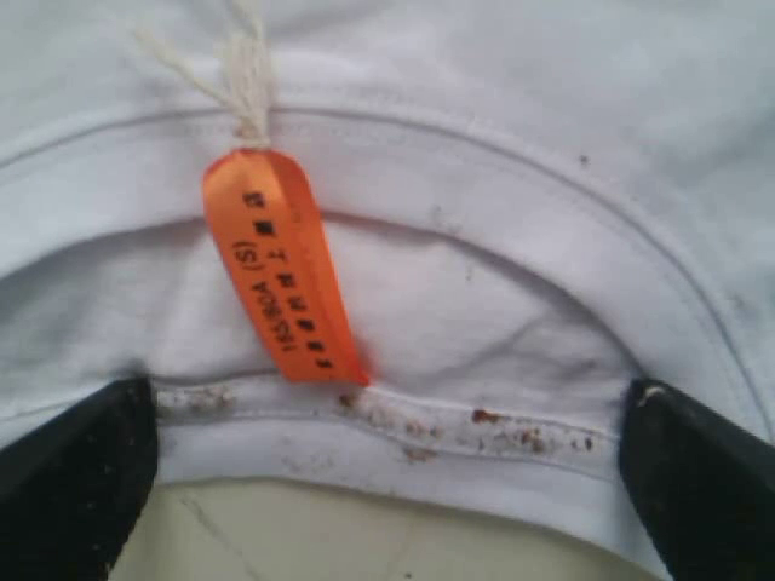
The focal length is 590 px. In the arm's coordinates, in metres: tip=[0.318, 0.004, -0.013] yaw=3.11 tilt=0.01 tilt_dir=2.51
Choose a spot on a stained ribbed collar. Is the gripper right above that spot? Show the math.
Stained ribbed collar: pixel (400, 425)
Going straight down, the gripper lands at: (393, 415)
Gap right in the picture ≈ 0.001 m
Gap up in the picture ≈ -0.002 m
Picture right, in the arm's axes = (cos(yaw), sin(yaw)) = (cos(3.11), sin(3.11)) = (-1.000, 0.032)
Picture up, in the arm's axes = (-sin(yaw), cos(yaw)) = (-0.032, -1.000)
Move = gap right × picture right + gap up × picture up = 0.001 × (-1.000, 0.032) + (-0.002) × (-0.032, -1.000) = (-0.001, 0.002) m
New position = tip + move = (0.318, 0.004) + (-0.001, 0.002) = (0.317, 0.006) m
Length of the move = √((-0.001)² + 0.002²) = 0.002 m
Lined up (within 0.02 m)? 0.002 < 0.02, so yes
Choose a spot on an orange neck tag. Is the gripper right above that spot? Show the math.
Orange neck tag: pixel (285, 265)
Going straight down, the gripper lands at: (393, 415)
Gap right in the picture ≈ -0.018 m
Gap up in the picture ≈ 0.037 m
Picture right, in the arm's axes = (cos(yaw), sin(yaw)) = (cos(3.11), sin(3.11)) = (-1.000, 0.032)
Picture up, in the arm's axes = (-sin(yaw), cos(yaw)) = (-0.032, -1.000)
Move = gap right × picture right + gap up × picture up = -0.018 × (-1.000, 0.032) + 0.037 × (-0.032, -1.000) = (0.017, -0.038) m
New position = tip + move = (0.318, 0.004) + (0.017, -0.038) = (0.335, -0.034) m
Length of the move = √(0.017² + (-0.038)²) = 0.042 m
Lined up (within 0.02 m)? 0.042 ≥ 0.02, so no
